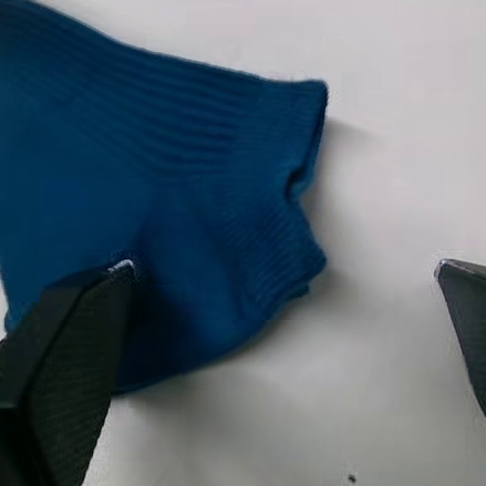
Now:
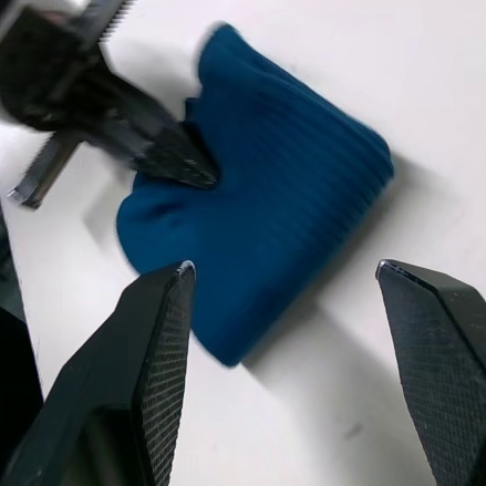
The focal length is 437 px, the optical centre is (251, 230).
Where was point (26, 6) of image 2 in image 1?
out of view
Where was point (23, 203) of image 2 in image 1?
out of view
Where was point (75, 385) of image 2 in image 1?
on the gripper
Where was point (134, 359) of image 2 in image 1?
on the gripper
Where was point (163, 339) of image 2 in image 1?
on the gripper
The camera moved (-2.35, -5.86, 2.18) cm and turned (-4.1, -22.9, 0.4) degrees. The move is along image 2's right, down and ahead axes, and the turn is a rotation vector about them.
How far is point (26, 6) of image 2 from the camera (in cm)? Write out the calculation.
In image 1: out of view, so can't triangulate
Depth ≈ 15.9 cm
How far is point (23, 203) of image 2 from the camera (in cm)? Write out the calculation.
In image 1: out of view, so can't triangulate
Depth ≈ 20.8 cm
